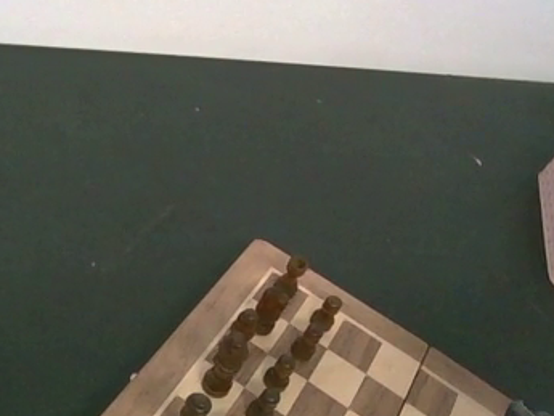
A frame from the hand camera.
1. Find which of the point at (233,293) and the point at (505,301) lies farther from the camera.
the point at (505,301)
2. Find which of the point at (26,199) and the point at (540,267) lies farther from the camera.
the point at (540,267)
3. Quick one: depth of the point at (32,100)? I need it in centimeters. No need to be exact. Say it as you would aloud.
fifty-three centimetres
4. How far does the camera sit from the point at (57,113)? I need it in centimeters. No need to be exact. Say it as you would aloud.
fifty-three centimetres
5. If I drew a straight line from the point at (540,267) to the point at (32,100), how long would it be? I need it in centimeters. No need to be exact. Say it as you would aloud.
forty-eight centimetres
